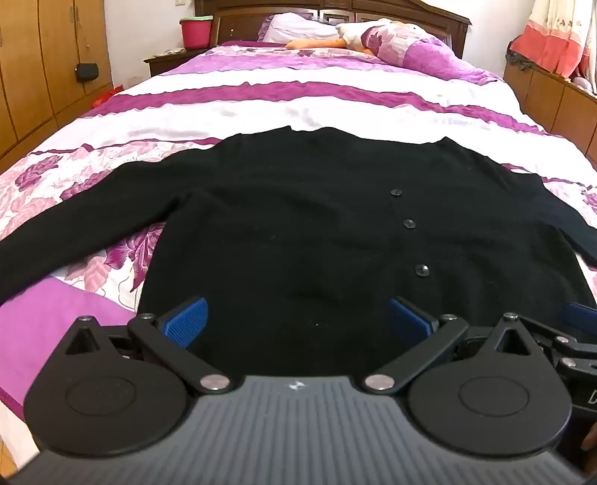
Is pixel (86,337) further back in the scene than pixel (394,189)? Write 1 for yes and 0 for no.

0

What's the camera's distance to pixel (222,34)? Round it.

62 in.

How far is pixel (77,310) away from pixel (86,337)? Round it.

6 in.

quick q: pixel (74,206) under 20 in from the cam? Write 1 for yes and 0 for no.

1

